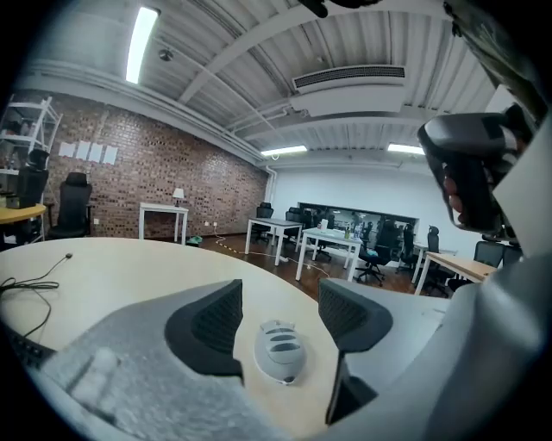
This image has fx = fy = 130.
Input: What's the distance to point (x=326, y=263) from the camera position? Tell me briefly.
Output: Maybe 268 centimetres.
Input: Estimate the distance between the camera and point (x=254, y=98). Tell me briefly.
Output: Estimated at 187 centimetres.
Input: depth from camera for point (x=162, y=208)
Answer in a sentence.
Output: It's about 169 centimetres away.
